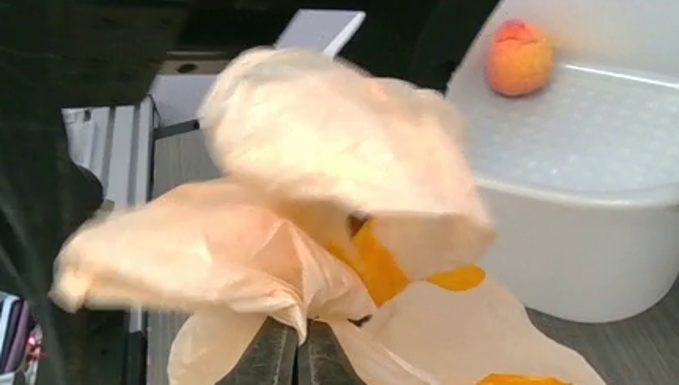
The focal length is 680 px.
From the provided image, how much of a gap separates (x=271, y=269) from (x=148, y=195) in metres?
0.550

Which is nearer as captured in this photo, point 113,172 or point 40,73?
point 40,73

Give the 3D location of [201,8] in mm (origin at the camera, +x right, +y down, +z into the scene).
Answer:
(-33, -44, 166)

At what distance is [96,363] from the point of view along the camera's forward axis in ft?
1.633

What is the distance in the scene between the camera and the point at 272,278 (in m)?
0.129

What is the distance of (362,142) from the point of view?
5.16 inches

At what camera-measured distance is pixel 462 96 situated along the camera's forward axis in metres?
0.667

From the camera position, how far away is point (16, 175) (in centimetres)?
13.7

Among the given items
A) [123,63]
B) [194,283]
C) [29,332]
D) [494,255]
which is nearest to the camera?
[194,283]

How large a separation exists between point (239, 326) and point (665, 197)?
280mm

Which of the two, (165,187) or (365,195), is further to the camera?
(165,187)

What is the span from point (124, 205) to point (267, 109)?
0.545m

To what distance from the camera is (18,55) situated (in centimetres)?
12.7

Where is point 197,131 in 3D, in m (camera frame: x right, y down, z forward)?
(-0.151, -0.064, 0.720)

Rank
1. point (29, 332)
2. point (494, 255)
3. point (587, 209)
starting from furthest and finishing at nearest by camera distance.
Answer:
1. point (29, 332)
2. point (494, 255)
3. point (587, 209)

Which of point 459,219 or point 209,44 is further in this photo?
point 209,44

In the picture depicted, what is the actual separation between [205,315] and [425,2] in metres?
0.090

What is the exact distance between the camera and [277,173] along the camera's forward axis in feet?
0.431

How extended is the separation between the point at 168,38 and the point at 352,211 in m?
0.072

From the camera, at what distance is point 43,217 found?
0.468ft

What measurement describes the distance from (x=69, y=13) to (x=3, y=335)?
1.562ft

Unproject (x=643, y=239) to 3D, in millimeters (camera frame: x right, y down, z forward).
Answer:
(169, 27, 385)

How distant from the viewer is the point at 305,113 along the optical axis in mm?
133
